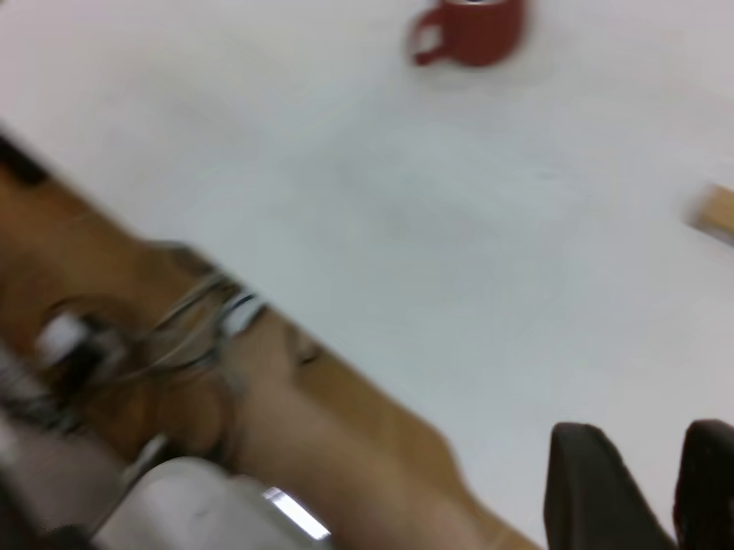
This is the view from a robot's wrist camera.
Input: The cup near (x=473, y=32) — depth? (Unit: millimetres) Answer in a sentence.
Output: The distance from the camera to the cup near (x=473, y=32) is 647 millimetres.
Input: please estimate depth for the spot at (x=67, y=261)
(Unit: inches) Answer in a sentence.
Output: The camera is separated from the spot at (x=67, y=261) by 69.6 inches.
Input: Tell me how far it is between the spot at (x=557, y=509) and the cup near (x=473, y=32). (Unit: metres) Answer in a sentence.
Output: The direct distance between the spot at (x=557, y=509) and the cup near (x=473, y=32) works out to 0.602 metres.
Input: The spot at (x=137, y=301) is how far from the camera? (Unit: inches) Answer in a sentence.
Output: The distance from the camera to the spot at (x=137, y=301) is 66.6 inches.
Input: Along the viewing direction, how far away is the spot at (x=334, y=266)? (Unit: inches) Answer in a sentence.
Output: Relative to the camera, the spot at (x=334, y=266) sits at a depth of 25.2 inches.
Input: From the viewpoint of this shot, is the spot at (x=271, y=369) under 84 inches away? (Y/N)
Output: Y
